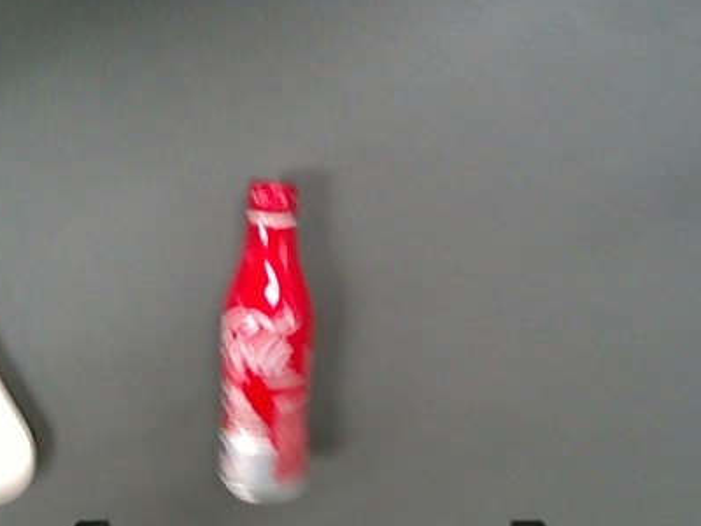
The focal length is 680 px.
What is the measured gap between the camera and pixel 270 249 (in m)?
0.372

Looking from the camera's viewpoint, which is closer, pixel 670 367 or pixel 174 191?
pixel 174 191

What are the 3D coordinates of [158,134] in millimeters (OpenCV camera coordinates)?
(-111, -74, 396)

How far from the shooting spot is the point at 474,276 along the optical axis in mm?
417

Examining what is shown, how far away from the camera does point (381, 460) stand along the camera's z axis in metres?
0.440

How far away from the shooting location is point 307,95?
0.393 m

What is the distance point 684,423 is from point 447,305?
0.178 meters

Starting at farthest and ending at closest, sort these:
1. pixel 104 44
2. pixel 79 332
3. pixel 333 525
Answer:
pixel 333 525, pixel 79 332, pixel 104 44

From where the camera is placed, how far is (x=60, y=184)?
0.401 metres

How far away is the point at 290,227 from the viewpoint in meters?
0.375

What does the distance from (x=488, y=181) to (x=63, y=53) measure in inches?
10.00

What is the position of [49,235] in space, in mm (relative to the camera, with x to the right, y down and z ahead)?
(-182, -16, 408)

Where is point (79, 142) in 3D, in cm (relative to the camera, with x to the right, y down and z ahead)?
(-15.8, -7.0, 39.6)

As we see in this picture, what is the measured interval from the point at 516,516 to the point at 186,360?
244mm

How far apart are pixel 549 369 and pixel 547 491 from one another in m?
0.088

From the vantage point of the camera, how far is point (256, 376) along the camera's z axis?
14.91 inches

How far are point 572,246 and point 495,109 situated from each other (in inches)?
3.75

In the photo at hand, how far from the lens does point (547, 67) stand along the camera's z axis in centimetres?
39.1

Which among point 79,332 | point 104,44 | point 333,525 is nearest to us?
point 104,44

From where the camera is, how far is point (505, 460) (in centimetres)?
44.1

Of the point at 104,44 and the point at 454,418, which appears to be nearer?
the point at 104,44

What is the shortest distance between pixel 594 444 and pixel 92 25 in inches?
15.78

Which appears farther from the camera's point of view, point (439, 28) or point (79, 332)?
point (79, 332)
